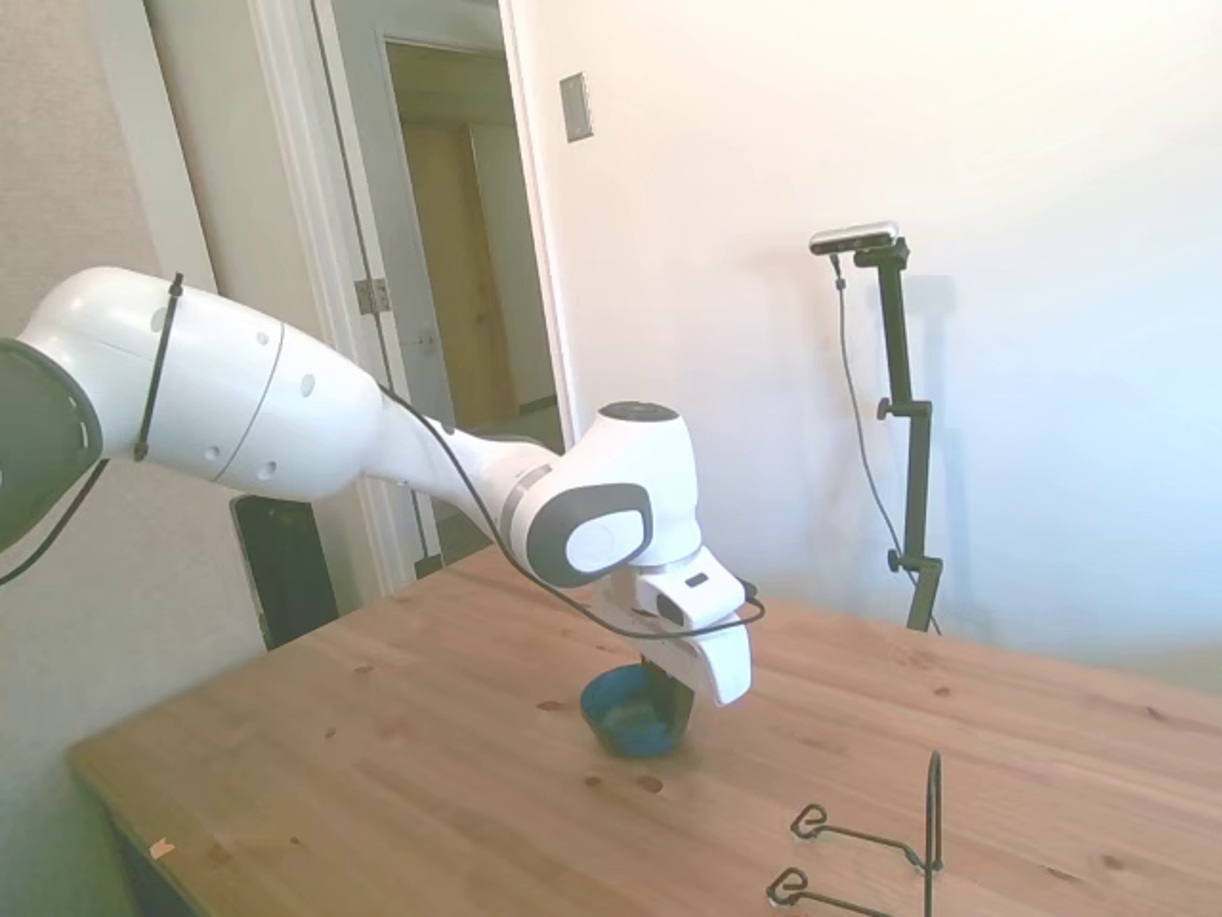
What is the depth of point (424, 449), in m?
0.62
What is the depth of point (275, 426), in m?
0.44
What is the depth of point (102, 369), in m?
0.39
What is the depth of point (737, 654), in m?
0.64
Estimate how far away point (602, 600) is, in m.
0.77
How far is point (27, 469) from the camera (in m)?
0.34
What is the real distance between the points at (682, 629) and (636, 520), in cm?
11.1
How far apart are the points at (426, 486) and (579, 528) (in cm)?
14.7
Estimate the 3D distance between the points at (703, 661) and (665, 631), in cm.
5.5
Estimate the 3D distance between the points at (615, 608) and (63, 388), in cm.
50.5
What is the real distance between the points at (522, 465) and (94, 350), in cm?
31.7
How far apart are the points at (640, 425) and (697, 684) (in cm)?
24.0
